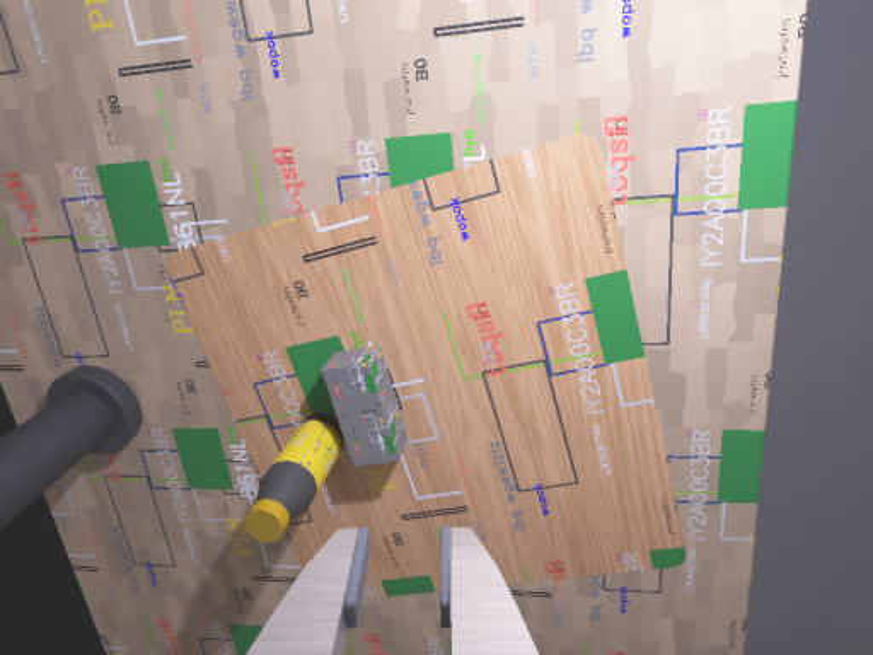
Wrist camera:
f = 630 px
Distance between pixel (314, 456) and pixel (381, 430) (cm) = 5.9
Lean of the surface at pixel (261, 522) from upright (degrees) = 90
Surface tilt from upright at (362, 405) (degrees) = 90
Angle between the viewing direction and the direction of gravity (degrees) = 24
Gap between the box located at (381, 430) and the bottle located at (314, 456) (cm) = 1.4
